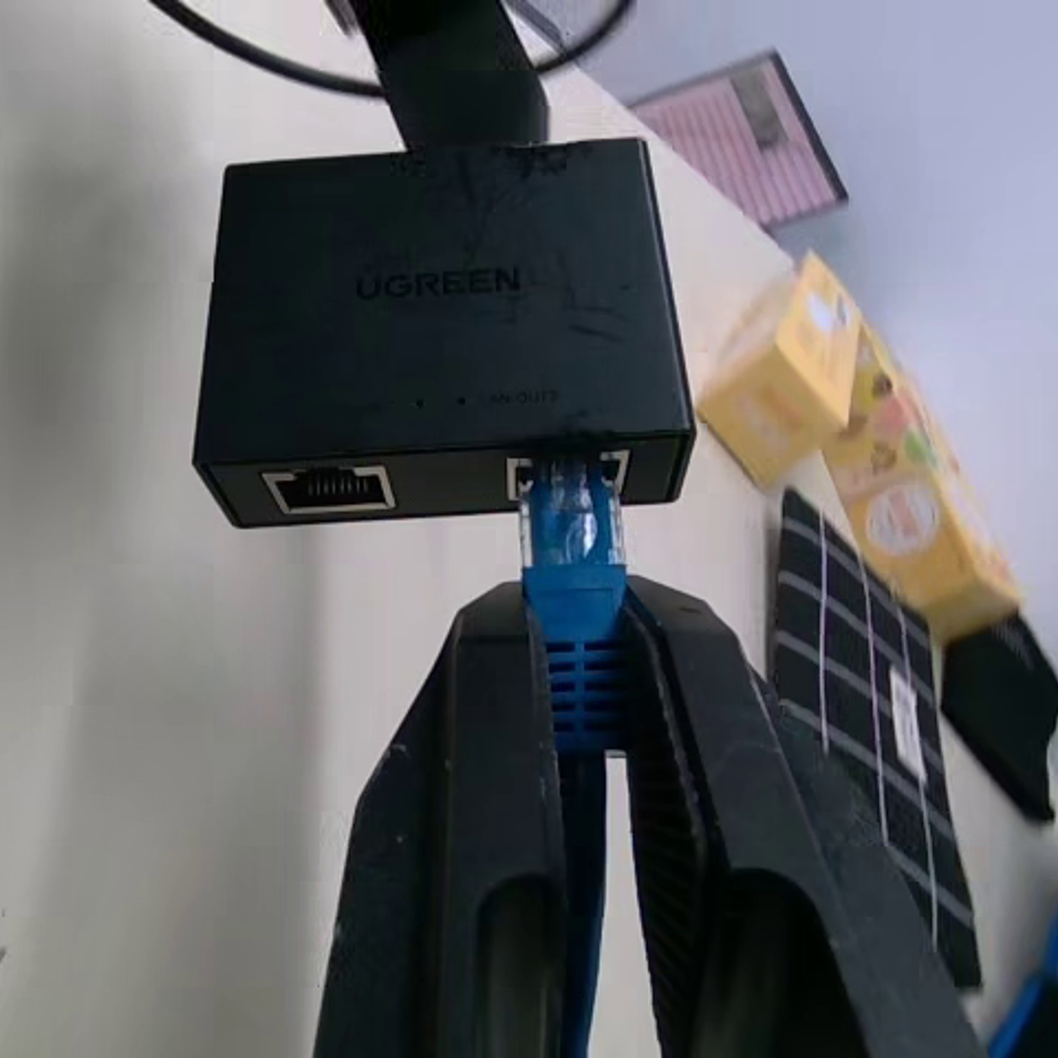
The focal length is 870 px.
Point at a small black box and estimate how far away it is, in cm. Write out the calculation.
Position in the image: (439, 318)
Edges: (208, 345), (672, 318)
Span in pixels = sqrt((672 - 208)**2 + (345 - 318)**2) = 465 px
Actual span ~ 6.1 cm
Distance from the camera = focal length * actual span / span in pixels = 870 * 6.1 / 465 = 11.4 cm
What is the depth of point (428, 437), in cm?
10.5
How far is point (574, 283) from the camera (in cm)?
11.4
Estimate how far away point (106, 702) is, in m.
0.191
